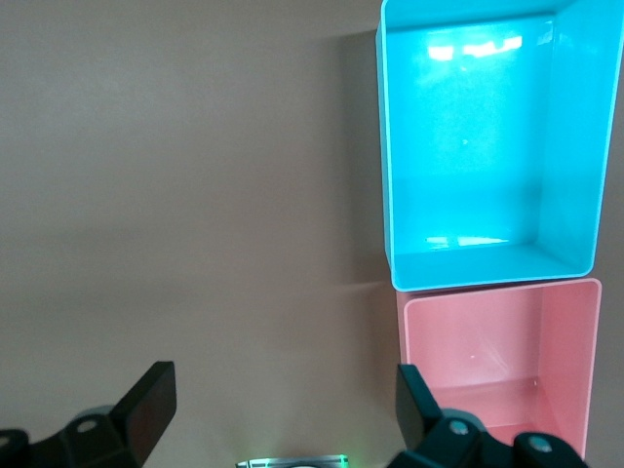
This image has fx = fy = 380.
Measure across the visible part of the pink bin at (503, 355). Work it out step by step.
Actual span ≈ 24.8 cm
Opposite edges: (401, 348), (592, 367)
Apparent span = √((592 - 401)² + (367 - 348)²) = 192 px
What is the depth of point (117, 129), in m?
0.49
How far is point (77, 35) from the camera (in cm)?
45.9
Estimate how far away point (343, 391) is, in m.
0.60
